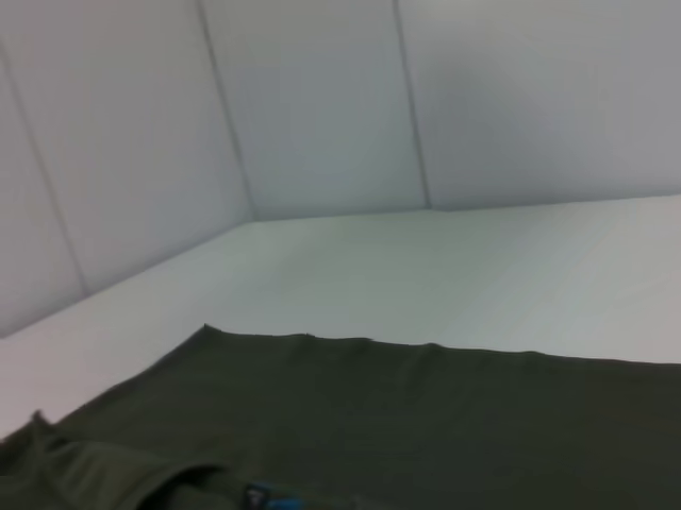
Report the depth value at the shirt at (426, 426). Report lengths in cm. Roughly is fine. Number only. 44
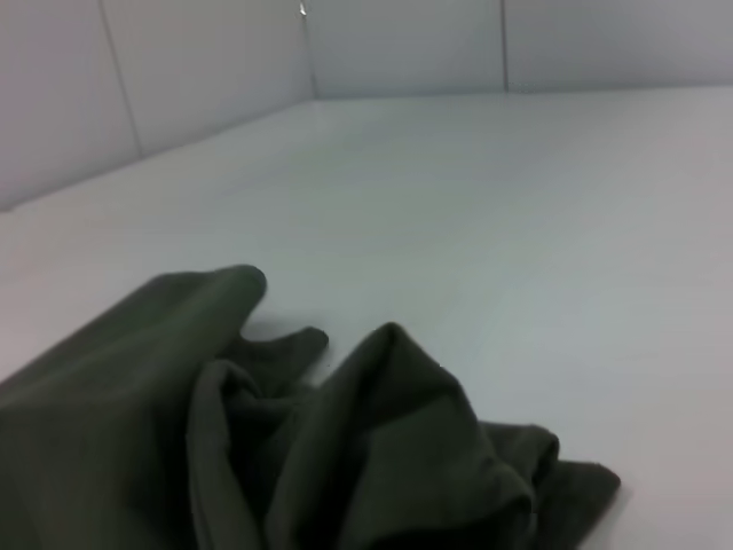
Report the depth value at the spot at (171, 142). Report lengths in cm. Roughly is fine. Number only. 106
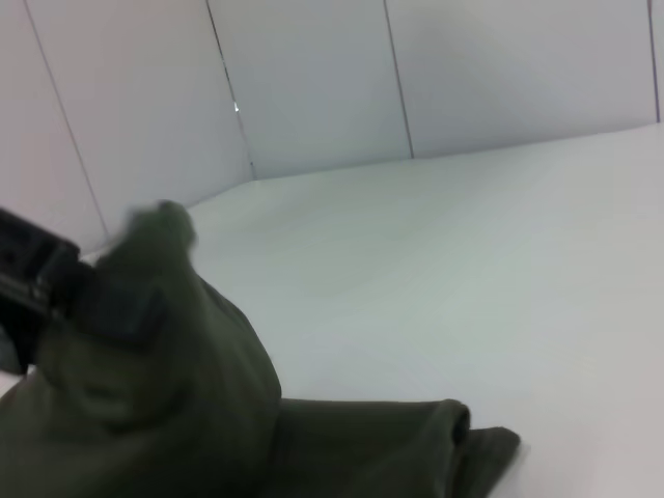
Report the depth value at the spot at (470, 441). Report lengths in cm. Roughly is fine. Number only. 31
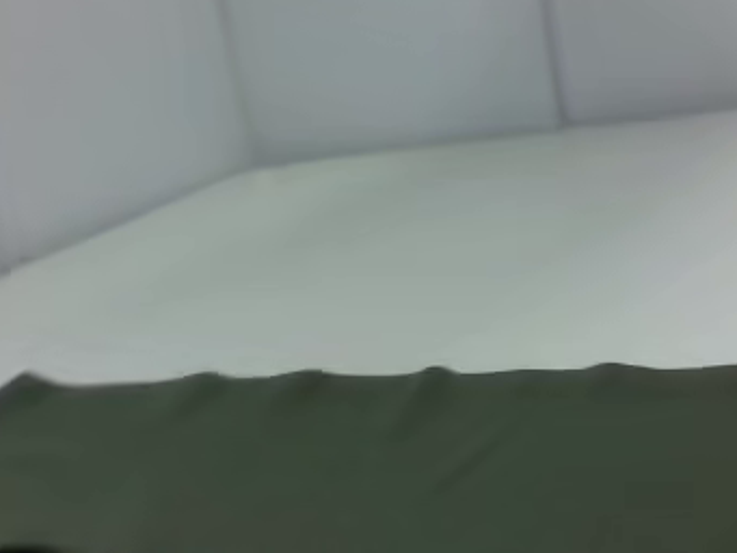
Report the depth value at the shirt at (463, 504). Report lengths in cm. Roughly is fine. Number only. 48
